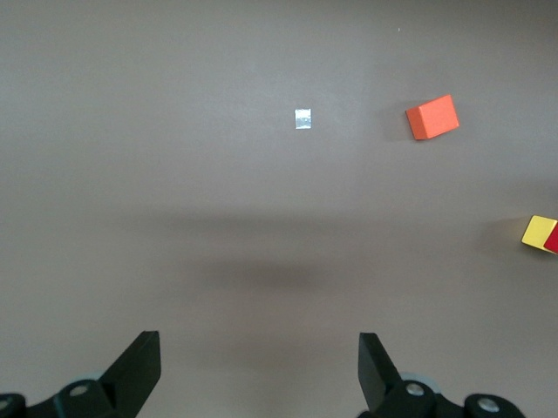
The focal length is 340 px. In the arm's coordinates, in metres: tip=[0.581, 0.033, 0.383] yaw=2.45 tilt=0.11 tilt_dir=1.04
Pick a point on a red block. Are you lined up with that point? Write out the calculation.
Red block: pixel (432, 117)
Where the gripper would land: (271, 204)
Gap right in the image ≈ 0.237 m
Gap up in the image ≈ 0.129 m
Image right, in the arm's axes = (cos(yaw), sin(yaw)) = (cos(2.45), sin(2.45)) = (-0.770, 0.638)
Image up, in the arm's axes = (-sin(yaw), cos(yaw)) = (-0.638, -0.770)
Move = gap right · image right + gap up · image up = 0.237 · (-0.770, 0.638) + 0.129 · (-0.638, -0.770) = (-0.265, 0.052) m
Goal = tip + move = (0.581, 0.033) + (-0.265, 0.052) = (0.316, 0.085) m
Length of the move = √((-0.265)² + 0.052²) = 0.270 m
Lined up (within 0.02 m)? 0.270 ≥ 0.02, so no
